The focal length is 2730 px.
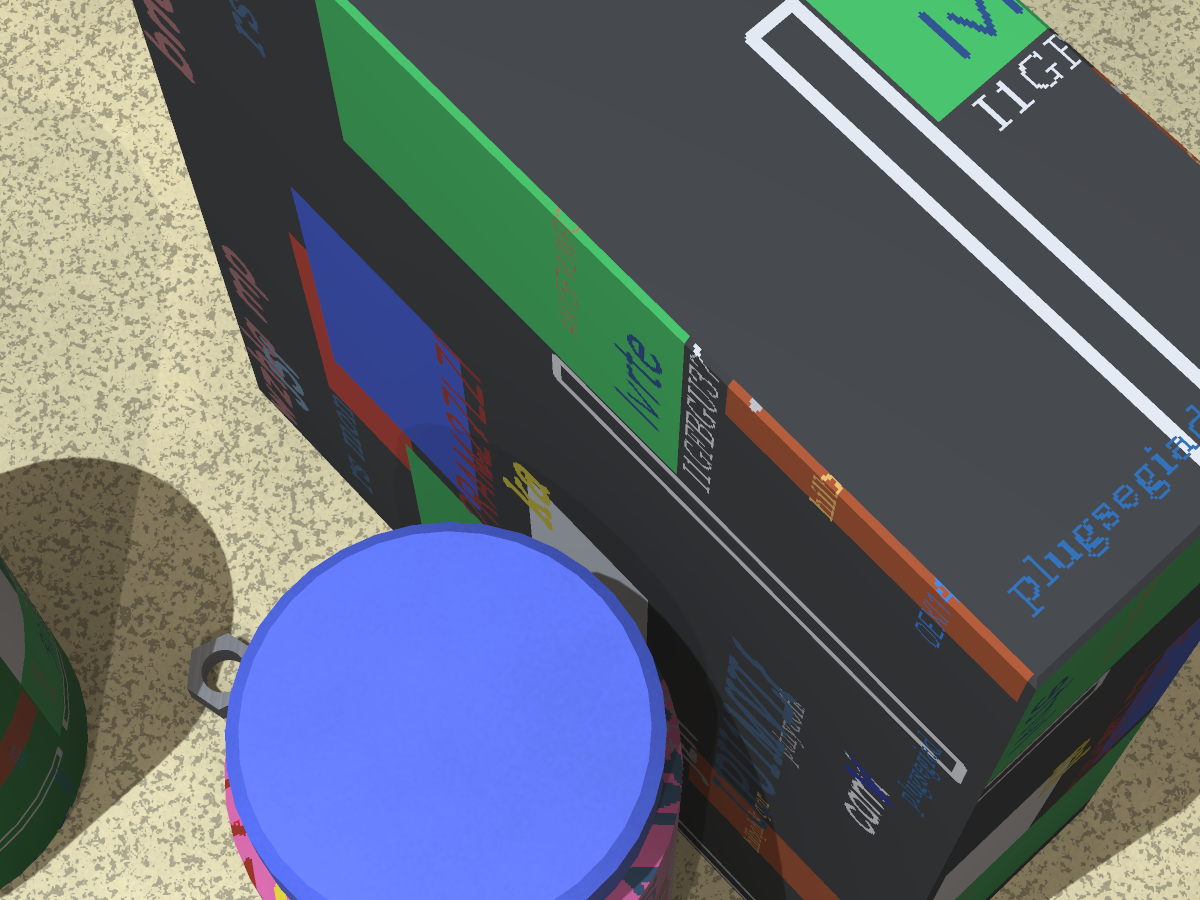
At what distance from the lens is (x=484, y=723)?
35.5 centimetres

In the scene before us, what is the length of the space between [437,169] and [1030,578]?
0.294ft

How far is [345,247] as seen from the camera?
0.392 meters

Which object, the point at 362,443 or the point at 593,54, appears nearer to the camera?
the point at 593,54

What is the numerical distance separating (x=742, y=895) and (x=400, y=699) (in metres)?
0.154

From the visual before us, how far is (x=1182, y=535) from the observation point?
0.288 meters

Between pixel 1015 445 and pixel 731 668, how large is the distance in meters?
0.099

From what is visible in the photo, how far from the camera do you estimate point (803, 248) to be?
0.985ft

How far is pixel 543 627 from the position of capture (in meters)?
0.359

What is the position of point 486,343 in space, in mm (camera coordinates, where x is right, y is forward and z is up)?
(-15, 366, 14)

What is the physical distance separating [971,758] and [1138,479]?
0.150 ft

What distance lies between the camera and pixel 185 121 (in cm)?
41.9

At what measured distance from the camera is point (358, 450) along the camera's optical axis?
492mm

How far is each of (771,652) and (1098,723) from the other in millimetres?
51

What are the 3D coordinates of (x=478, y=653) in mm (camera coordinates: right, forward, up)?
(-16, 358, -27)

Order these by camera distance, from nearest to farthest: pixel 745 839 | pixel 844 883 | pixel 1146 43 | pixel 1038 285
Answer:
pixel 1038 285, pixel 844 883, pixel 745 839, pixel 1146 43

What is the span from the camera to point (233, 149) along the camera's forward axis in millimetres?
406

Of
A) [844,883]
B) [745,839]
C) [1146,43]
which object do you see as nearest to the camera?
[844,883]

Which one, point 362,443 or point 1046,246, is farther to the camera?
point 362,443

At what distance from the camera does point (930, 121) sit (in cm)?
30.6

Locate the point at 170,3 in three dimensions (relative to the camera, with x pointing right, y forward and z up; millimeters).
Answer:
(-59, 375, 61)

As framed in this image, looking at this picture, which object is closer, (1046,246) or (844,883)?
(1046,246)
